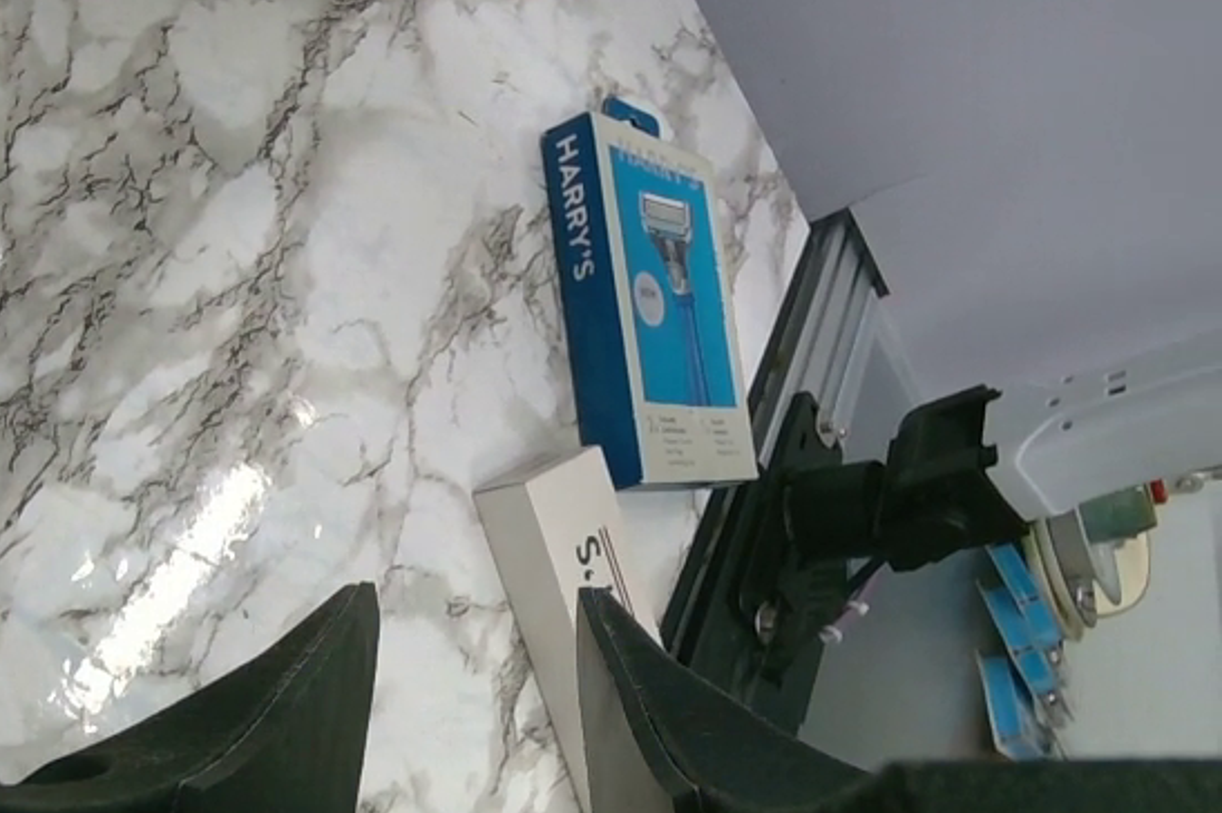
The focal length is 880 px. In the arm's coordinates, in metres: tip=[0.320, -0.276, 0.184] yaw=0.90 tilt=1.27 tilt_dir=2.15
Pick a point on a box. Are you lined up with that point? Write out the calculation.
Box: at (653, 349)
Going straight down, the gripper lands at: (102, 658)
Error right in the picture ≈ 0.237 m
Error up in the picture ≈ 0.164 m
Picture right, in the arm's axes = (cos(yaw), sin(yaw)) = (cos(0.90), sin(0.90)) = (0.622, 0.783)
Picture up, in the arm's axes = (-sin(yaw), cos(yaw)) = (-0.783, 0.622)
Move = error right × picture right + error up × picture up = 0.237 × (0.622, 0.783) + 0.164 × (-0.783, 0.622) = (0.019, 0.288) m
Target = tip + move = (0.320, -0.276) + (0.019, 0.288) = (0.339, 0.012) m
Distance to move = √(0.019² + 0.288²) = 0.289 m
Lined up (within 0.02 m)? 0.289 ≥ 0.02, so no
